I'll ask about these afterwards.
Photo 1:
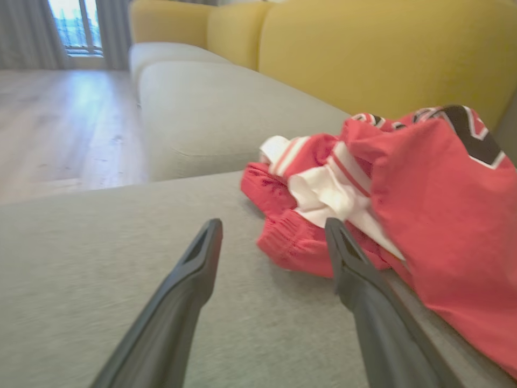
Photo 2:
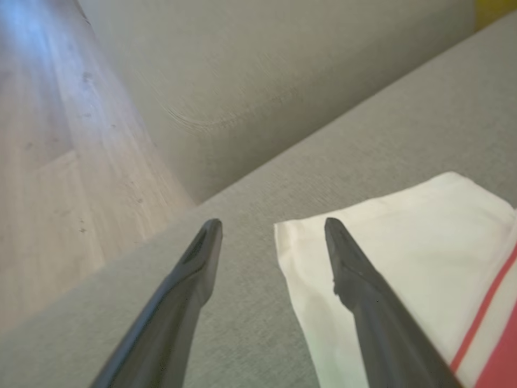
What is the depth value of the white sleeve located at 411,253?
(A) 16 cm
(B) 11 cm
(A) 16 cm
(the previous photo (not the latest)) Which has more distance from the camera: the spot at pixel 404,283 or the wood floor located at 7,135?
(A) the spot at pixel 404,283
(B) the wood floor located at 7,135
(B) the wood floor located at 7,135
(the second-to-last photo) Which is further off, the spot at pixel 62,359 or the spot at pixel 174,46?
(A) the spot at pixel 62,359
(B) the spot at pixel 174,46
(B) the spot at pixel 174,46
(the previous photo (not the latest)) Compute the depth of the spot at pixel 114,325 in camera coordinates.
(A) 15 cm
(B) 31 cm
(A) 15 cm
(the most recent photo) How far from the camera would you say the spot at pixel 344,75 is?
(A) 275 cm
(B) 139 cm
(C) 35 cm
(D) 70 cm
(C) 35 cm
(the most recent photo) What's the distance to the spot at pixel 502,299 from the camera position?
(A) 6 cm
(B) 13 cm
(B) 13 cm
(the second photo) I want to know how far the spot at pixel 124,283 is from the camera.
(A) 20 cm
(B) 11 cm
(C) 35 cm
(A) 20 cm
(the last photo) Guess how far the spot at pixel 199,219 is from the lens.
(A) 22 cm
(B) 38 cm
(A) 22 cm
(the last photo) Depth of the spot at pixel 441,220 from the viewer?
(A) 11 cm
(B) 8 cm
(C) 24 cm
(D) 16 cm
(D) 16 cm
